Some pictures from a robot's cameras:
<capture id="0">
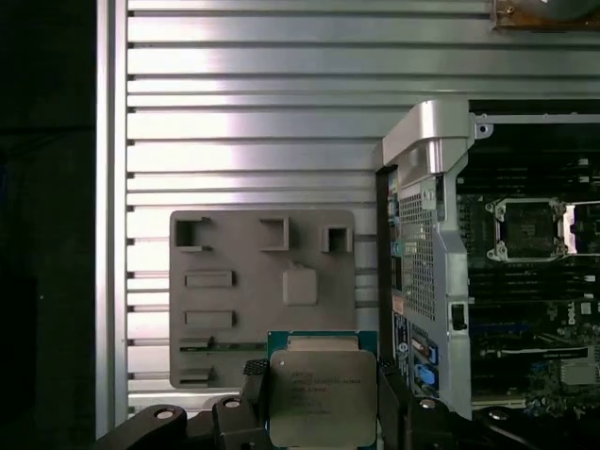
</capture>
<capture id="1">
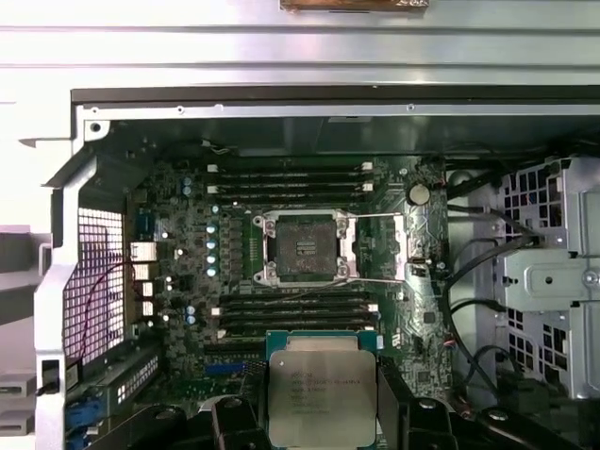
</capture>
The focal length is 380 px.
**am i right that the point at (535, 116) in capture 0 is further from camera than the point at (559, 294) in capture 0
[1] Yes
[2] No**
[2]

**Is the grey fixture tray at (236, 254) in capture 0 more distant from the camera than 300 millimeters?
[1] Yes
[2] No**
[1]

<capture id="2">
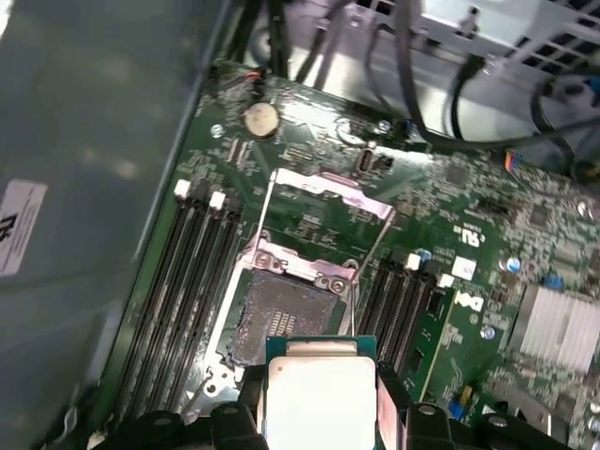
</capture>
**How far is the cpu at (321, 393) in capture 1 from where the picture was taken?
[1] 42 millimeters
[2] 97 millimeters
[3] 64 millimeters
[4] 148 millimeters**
[4]

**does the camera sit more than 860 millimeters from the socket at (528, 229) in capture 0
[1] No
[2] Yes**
[1]

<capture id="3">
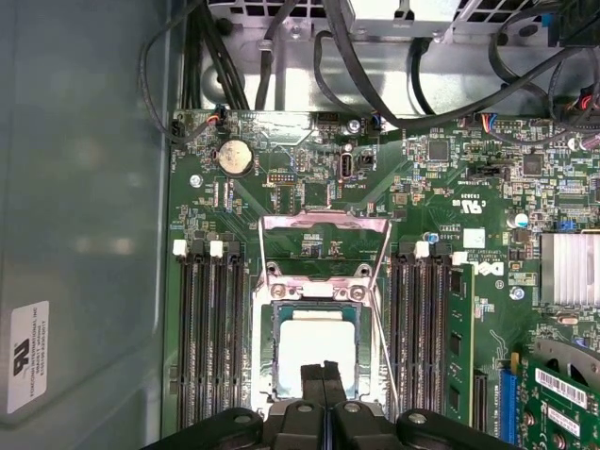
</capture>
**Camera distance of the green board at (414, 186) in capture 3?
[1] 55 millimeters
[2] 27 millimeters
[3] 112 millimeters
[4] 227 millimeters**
[4]

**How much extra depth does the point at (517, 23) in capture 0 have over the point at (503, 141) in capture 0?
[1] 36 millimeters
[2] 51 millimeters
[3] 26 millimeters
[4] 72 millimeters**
[4]

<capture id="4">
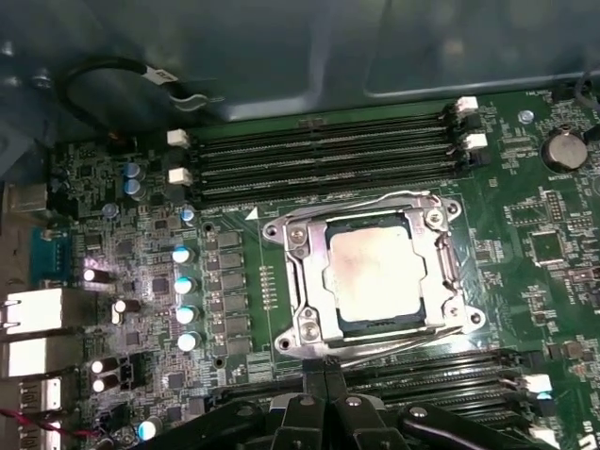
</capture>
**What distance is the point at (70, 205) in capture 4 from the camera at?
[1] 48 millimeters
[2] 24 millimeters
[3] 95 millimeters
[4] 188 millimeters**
[4]

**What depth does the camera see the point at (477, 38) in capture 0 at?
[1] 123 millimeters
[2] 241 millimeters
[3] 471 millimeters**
[3]

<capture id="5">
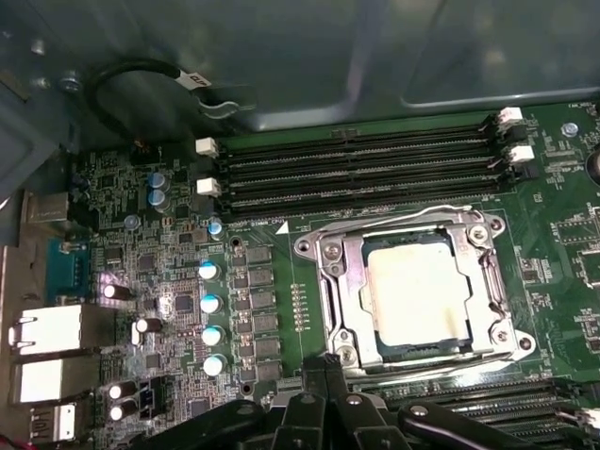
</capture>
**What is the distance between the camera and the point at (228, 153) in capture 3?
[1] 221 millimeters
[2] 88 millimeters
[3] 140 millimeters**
[1]

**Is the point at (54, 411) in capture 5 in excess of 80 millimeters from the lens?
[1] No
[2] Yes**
[2]

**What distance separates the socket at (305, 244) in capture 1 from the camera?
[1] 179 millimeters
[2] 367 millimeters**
[2]

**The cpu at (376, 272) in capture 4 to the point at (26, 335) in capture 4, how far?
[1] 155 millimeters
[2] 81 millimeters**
[1]

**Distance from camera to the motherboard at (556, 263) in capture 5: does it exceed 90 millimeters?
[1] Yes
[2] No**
[1]

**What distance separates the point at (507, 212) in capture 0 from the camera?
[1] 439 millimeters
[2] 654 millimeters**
[1]

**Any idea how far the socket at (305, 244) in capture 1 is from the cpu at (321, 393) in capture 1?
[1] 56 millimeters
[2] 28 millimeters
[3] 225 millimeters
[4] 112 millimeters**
[3]

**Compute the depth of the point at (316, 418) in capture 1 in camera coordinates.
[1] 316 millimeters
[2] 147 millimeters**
[2]

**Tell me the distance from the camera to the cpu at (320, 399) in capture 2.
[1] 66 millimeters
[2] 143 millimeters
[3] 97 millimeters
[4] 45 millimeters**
[2]

